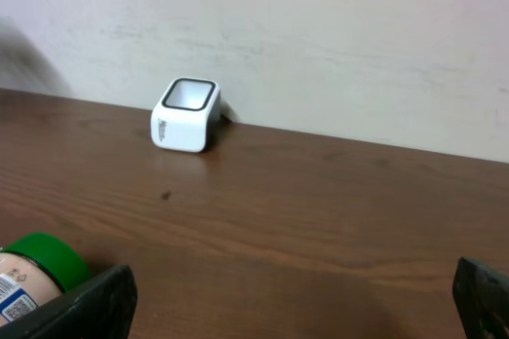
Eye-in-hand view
gripper lateral delta to the jar at (30, 272) - 0.17 m left
the jar at (30, 272) observed depth - 0.21 m
